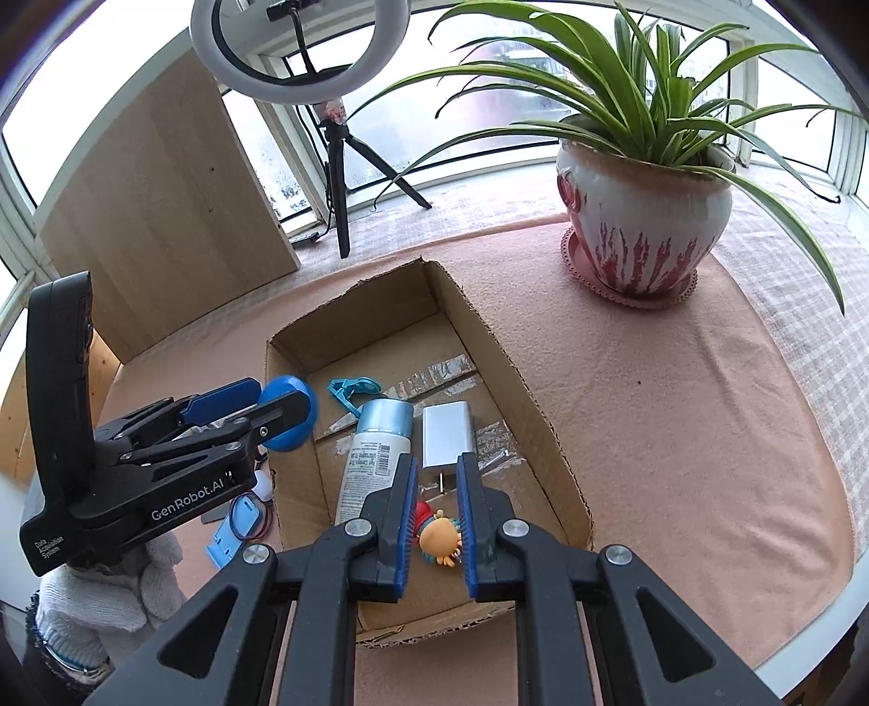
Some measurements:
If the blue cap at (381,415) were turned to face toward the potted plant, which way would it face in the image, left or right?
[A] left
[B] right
B
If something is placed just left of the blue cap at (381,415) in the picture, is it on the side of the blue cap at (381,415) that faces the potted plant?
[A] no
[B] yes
A
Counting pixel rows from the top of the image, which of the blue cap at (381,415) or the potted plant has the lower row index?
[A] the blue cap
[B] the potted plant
B
